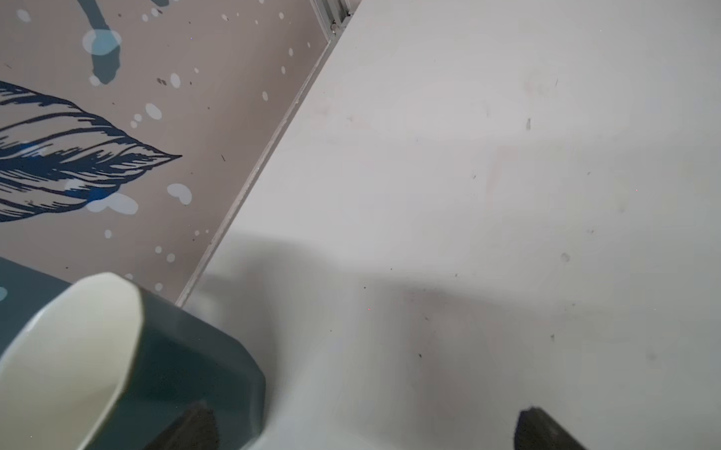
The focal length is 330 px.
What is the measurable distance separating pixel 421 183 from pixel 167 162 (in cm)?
25.1

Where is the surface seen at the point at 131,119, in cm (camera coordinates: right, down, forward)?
(-20.6, -8.9, 31.0)

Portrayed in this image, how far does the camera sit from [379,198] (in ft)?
0.900

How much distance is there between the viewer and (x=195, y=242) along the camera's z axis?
1.185 feet

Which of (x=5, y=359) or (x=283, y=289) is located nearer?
(x=5, y=359)

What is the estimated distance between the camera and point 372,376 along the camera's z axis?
20.2 cm

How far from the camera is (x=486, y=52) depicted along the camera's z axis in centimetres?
32.2

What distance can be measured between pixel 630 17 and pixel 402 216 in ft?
0.832

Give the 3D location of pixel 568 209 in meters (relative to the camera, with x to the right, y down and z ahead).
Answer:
(0.135, -0.009, 0.213)

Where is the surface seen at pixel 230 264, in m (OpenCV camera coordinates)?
(-0.113, 0.032, 0.296)

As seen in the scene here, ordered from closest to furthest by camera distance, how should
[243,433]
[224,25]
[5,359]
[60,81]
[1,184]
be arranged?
[5,359] → [243,433] → [1,184] → [60,81] → [224,25]

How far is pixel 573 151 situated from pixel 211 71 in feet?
1.174

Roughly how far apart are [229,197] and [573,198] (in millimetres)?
343

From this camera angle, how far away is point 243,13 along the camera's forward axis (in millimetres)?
402

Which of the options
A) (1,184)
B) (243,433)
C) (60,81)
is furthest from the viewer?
(60,81)

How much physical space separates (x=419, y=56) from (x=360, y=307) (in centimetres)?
26.4

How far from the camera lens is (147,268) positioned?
1.068 feet

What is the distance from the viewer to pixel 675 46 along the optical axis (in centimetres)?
24.9

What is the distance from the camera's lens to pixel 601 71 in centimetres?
26.2

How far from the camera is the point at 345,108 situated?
1.163 ft

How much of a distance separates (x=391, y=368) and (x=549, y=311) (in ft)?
0.317

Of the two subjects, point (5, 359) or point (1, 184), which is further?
point (1, 184)
